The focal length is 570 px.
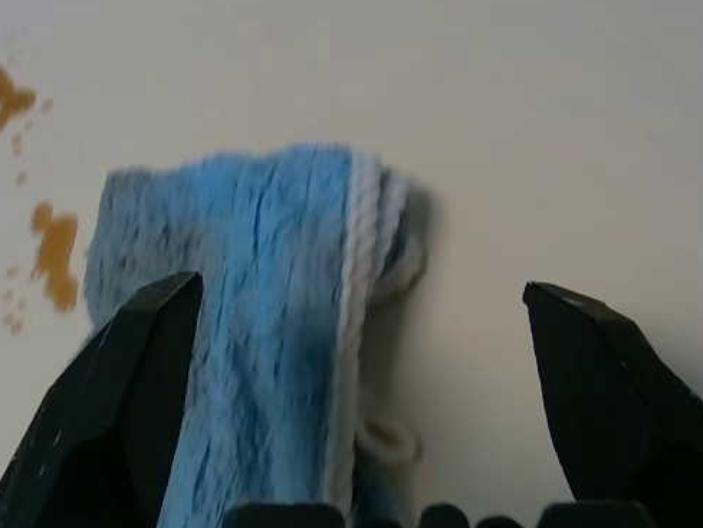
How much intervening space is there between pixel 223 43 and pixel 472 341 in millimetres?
184

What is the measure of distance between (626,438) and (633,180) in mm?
121

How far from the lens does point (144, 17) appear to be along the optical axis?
29.1 centimetres

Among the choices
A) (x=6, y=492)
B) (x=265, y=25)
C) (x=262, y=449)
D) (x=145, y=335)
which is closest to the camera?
(x=6, y=492)

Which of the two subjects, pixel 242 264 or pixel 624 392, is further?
pixel 242 264

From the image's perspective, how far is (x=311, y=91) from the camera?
0.770ft

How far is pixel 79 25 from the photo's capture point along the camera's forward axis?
0.306m

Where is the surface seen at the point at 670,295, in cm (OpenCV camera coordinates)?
(9.1, 0.9, 16.5)

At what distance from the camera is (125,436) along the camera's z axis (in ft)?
0.237

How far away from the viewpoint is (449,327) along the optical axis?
180 mm

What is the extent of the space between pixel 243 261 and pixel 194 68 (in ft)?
0.434

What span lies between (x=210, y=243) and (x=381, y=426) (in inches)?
3.09

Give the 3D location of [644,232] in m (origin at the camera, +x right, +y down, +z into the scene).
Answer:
(0.089, -0.010, 0.175)

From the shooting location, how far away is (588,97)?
20.2 centimetres

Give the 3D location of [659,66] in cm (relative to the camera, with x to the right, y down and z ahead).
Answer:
(10.7, -6.9, 20.1)

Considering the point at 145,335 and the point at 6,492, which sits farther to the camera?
the point at 145,335

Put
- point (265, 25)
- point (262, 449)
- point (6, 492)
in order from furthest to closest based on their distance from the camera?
1. point (265, 25)
2. point (262, 449)
3. point (6, 492)

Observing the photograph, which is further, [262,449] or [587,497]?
[262,449]

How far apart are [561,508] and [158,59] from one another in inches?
10.64

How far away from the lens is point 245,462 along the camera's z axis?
15.7 centimetres

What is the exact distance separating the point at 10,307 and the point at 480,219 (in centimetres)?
19.1

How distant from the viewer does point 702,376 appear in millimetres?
156

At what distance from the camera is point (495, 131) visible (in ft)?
0.674
